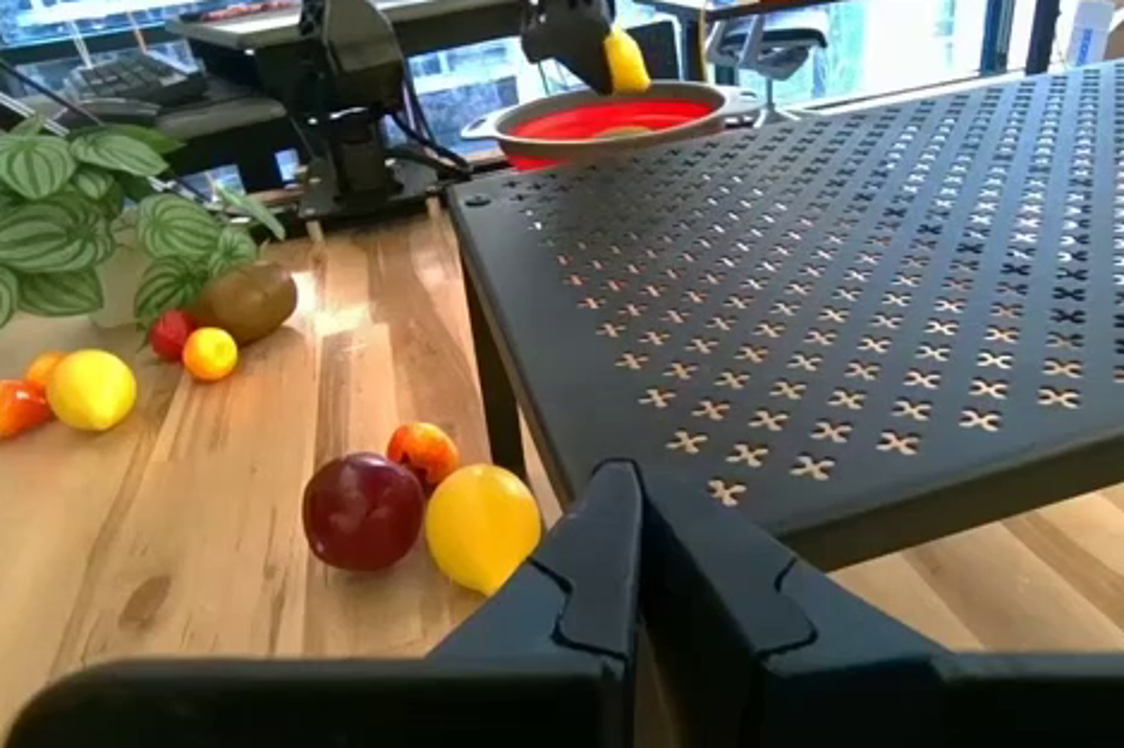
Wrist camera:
Estimate where the lemon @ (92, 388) is relative to the camera in 3D, returning x, y, z in centimetres with axes x right, y down, z forward.
Answer:
(-27.8, 1.7, 44.4)
Please provide the camera-relative position of the dark red apple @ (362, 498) as an (x, y, z) triple in centimetres, using the convention x right, y down, z forward.
Answer:
(-8.2, 5.4, 30.0)
